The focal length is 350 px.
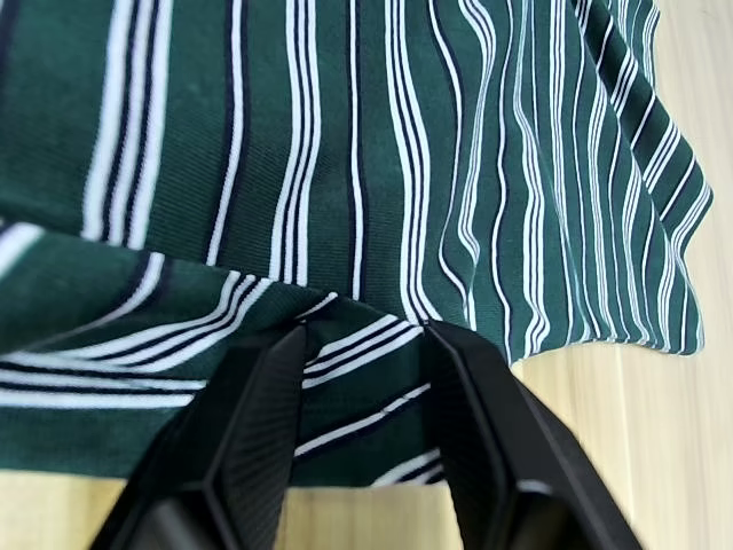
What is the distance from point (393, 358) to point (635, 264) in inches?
7.04

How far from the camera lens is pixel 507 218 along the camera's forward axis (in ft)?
0.475

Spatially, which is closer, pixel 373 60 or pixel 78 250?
pixel 78 250

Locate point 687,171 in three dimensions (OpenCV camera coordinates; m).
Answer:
(0.212, -0.082, 0.227)

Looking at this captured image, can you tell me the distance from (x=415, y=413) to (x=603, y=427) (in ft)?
0.377

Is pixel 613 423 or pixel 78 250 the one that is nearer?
pixel 78 250

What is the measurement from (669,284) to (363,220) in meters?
0.209

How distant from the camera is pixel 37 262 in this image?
0.071 meters

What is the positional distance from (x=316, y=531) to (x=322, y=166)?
98 mm

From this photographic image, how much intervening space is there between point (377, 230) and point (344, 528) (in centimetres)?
8.3

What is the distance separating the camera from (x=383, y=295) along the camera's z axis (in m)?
0.102

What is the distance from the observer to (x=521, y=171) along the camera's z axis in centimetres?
15.2

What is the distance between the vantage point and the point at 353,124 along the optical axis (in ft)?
0.341

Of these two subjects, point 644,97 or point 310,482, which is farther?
point 644,97

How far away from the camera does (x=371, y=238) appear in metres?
0.103

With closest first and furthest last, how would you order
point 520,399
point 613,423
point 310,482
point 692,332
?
point 520,399, point 310,482, point 613,423, point 692,332

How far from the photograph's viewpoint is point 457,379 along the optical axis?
68 millimetres

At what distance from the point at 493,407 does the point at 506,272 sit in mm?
94

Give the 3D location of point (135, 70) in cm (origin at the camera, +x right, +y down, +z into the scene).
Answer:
(-5.2, -5.1, 7.8)

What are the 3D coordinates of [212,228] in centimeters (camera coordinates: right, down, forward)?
(-3.7, -1.6, 8.4)

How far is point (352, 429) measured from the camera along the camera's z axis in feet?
0.313

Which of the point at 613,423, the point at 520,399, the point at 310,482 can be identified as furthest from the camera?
the point at 613,423

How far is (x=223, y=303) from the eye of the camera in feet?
0.267
